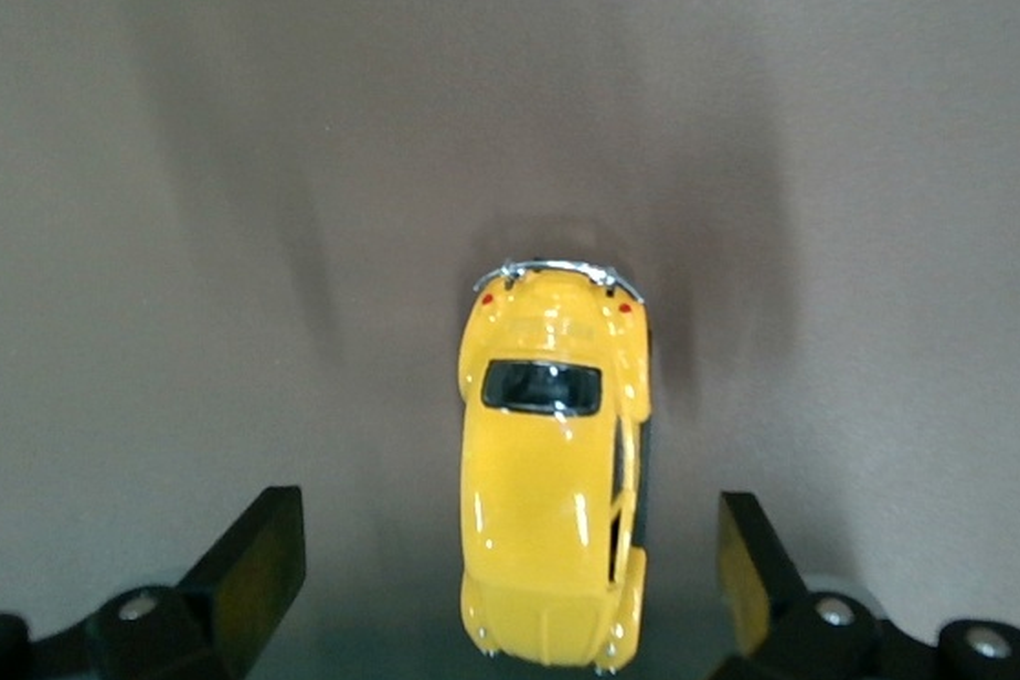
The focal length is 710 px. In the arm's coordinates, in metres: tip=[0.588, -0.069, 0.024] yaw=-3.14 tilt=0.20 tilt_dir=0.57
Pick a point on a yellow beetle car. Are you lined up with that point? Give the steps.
Yellow beetle car: at (554, 468)
Where the gripper would land: (517, 507)
Gap right in the picture ≈ 0.010 m
Gap up in the picture ≈ 0.015 m
Picture right, in the arm's axes = (cos(yaw), sin(yaw)) = (cos(-3.14), sin(-3.14)) = (-1.000, -0.002)
Picture up, in the arm's axes = (-sin(yaw), cos(yaw)) = (0.002, -1.000)
Move = gap right × picture right + gap up × picture up = 0.010 × (-1.000, -0.002) + 0.015 × (0.002, -1.000) = (-0.010, -0.015) m
New position = tip + move = (0.588, -0.069) + (-0.010, -0.015) = (0.578, -0.084) m
Distance to move = √((-0.010)² + (-0.015)²) = 0.018 m
Lined up (within 0.02 m)? 0.018 < 0.02, so yes
